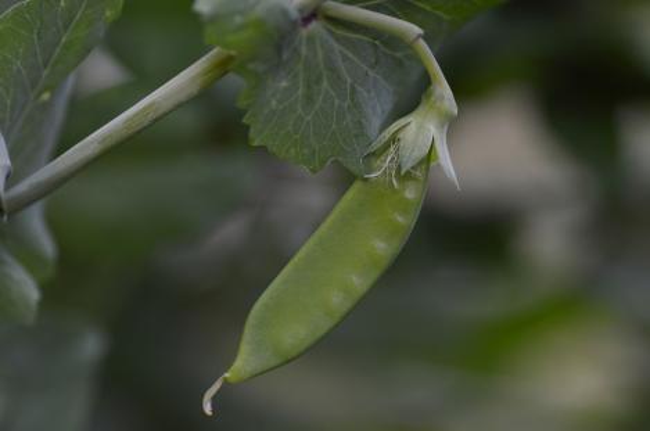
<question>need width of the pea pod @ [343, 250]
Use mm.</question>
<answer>14 mm</answer>
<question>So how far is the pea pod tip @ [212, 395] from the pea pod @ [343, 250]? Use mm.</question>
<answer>42 mm</answer>
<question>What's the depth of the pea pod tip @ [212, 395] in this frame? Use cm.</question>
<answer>38.2 cm</answer>
